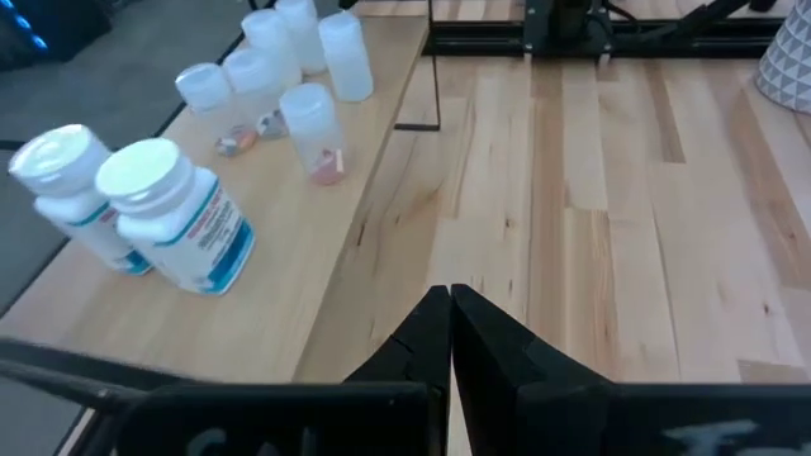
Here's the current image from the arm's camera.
Check the length of the white medicine bottle located at (255, 80).
[A] 2.8 inches
[B] 1.5 inches
Answer: A
From this photo, how wide is the white medicine bottle located at (255, 80)?
[A] 1.4 inches
[B] 3.1 inches
Answer: A
camera to the cap located at (55, 164) distance pls
[A] 8.4 inches
[B] 5.4 inches
[C] 13.1 inches
Answer: A
